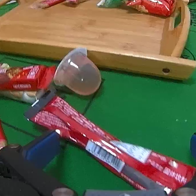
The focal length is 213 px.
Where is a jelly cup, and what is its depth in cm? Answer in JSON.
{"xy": [78, 74], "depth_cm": 19.8}
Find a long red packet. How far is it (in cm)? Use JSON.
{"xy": [99, 136], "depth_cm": 14.9}
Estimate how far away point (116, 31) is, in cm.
30.8
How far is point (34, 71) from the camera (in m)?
0.194
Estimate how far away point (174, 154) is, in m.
0.166
